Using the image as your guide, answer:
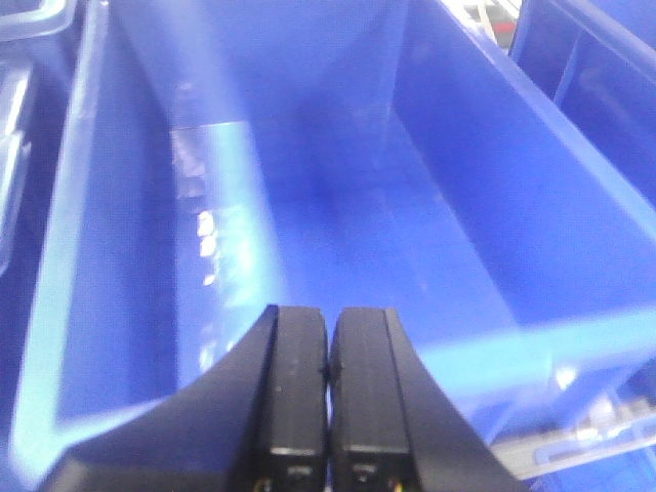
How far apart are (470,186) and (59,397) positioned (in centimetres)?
38.6

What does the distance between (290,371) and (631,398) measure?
0.413m

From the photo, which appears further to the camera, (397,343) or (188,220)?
(188,220)

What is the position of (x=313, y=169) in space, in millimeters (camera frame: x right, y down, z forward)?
(-3, -63, 582)

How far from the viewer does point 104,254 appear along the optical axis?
325 mm

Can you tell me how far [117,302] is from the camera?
1.100ft

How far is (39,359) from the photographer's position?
235mm

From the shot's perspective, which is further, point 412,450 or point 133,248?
point 133,248

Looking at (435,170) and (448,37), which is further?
(435,170)

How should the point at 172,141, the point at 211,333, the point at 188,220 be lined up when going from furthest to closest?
the point at 172,141, the point at 188,220, the point at 211,333

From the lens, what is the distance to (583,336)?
246 mm

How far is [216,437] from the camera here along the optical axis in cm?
6.6

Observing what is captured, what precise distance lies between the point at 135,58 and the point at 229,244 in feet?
0.746

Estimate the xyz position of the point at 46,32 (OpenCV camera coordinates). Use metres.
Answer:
(-0.228, -0.163, 0.432)

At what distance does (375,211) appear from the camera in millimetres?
535

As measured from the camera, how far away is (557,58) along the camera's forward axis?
0.543 m

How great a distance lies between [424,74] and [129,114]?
1.011ft

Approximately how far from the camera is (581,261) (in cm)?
34.6

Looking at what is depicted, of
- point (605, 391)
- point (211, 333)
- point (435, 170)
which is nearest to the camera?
point (605, 391)

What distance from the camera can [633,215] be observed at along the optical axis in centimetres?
29.8

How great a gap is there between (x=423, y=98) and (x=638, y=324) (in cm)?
36.6

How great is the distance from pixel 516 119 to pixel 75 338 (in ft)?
1.125

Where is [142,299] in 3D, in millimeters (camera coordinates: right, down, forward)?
(-136, 60, 400)
